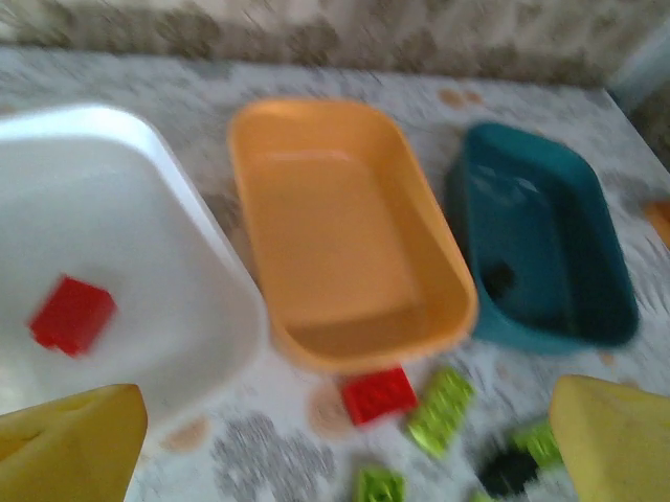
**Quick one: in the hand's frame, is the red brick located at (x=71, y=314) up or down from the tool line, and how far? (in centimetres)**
Down 8 centimetres

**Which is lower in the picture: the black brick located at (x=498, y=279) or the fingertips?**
The fingertips

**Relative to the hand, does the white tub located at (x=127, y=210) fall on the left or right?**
Left

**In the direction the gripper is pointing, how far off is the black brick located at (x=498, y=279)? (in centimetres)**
25 centimetres

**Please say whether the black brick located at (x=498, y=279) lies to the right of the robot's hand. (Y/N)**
Y

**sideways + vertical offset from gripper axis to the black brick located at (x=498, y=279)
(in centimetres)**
Right 14 centimetres and down 11 centimetres

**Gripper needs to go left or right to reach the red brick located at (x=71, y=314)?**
Left

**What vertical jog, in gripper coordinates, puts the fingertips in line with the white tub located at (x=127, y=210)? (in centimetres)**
Down 4 centimetres

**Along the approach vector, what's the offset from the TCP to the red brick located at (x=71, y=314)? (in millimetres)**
146 millimetres

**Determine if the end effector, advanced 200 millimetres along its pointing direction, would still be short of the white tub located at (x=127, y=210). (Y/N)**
Y

